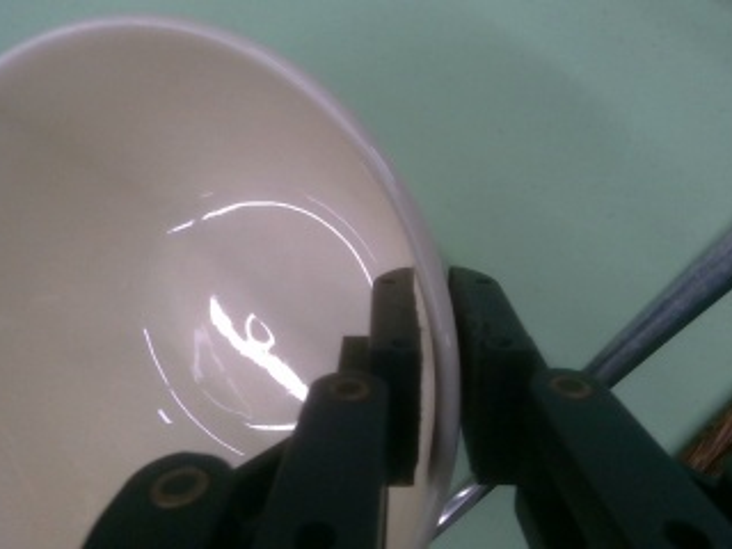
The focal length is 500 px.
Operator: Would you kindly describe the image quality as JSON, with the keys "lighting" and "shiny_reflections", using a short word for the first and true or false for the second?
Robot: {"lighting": "dim", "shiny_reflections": true}
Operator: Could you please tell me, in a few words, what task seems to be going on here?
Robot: Gripping a bowl by its rim
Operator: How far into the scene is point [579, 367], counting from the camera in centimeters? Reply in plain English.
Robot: Its depth is about 12.9 centimetres.
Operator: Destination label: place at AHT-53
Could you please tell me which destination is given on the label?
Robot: The destination given is AHT-53.
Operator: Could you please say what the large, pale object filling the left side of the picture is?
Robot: It is a glossy, off-white bowl.
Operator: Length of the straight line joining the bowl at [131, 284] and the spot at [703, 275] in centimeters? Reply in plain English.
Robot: 17.0 centimetres
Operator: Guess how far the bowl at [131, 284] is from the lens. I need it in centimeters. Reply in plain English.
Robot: The camera is 17.0 centimetres from the bowl at [131, 284].
